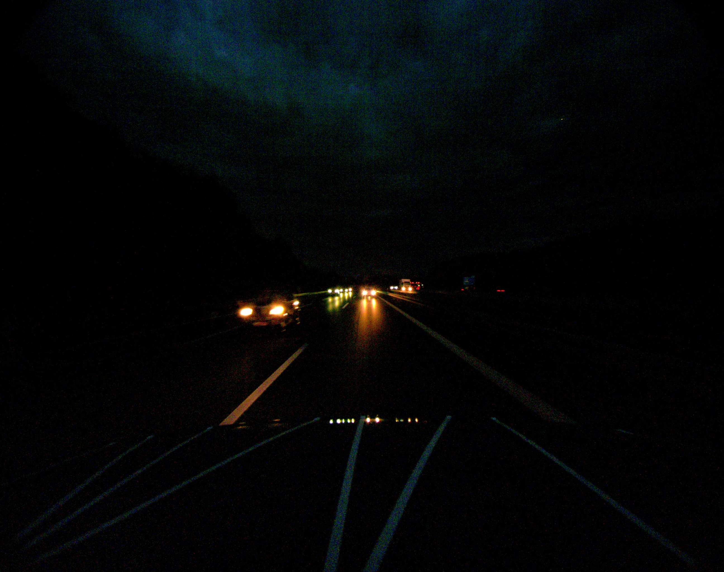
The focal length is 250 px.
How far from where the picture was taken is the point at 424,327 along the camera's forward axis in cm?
979

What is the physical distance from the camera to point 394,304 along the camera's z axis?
21640 mm

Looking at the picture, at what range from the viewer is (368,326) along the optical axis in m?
10.5

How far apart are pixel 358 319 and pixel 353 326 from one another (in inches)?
87.8

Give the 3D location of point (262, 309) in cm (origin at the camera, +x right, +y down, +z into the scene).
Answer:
(-353, 71, 888)

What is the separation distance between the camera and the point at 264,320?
852cm

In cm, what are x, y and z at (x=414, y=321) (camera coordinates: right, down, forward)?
(228, 148, 1139)

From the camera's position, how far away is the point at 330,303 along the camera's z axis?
25.2m

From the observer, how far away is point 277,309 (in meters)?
8.81

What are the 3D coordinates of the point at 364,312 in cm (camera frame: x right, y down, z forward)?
(10, 148, 1590)

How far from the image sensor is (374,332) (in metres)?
9.15

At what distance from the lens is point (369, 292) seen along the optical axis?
39.6 m

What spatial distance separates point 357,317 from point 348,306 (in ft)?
24.9

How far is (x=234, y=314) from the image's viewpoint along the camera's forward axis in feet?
56.0
